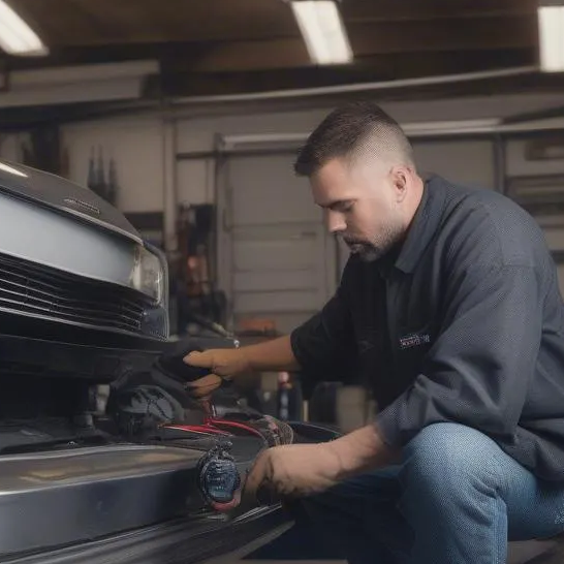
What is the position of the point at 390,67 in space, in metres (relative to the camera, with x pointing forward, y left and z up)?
(8.51, -0.72, 1.42)

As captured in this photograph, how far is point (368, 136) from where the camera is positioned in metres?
2.38

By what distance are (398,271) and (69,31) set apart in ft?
19.9

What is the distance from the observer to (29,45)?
757 centimetres

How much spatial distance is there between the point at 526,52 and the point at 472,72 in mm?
367

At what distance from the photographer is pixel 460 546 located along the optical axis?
2.04 metres

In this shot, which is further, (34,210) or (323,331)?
(323,331)

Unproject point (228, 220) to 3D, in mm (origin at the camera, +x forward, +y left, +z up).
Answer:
(8486, 357, 411)

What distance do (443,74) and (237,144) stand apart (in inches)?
56.2

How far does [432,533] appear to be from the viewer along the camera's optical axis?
2059mm

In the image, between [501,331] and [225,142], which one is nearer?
[501,331]

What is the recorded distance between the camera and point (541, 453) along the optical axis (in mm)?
2246

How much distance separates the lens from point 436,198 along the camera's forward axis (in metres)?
2.42

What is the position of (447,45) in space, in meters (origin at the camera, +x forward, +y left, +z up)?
(8.35, -1.07, 1.53)

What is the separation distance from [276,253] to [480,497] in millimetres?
6376

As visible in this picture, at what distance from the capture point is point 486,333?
2.10m

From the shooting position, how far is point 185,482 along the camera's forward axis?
210 cm

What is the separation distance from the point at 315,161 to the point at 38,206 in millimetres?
587

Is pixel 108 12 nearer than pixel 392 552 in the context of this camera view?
No

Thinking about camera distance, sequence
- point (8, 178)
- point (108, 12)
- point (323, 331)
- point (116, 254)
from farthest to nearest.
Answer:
1. point (108, 12)
2. point (323, 331)
3. point (116, 254)
4. point (8, 178)

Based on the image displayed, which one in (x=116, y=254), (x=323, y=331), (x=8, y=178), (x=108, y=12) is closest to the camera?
(x=8, y=178)

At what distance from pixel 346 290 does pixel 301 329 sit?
0.59 ft

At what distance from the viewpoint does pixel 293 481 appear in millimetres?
2068
